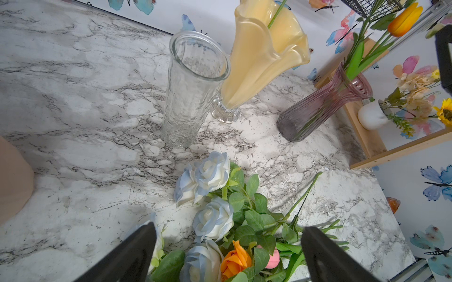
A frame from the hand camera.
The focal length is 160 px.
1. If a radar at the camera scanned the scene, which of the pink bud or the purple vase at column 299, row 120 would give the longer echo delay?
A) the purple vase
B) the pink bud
A
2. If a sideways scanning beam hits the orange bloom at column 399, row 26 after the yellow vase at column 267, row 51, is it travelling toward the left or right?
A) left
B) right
B
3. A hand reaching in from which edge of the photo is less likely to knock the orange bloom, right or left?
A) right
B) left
B
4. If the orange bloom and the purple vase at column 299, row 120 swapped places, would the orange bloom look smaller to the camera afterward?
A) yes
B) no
A
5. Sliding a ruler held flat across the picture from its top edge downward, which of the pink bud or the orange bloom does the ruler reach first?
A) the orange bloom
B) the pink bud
A
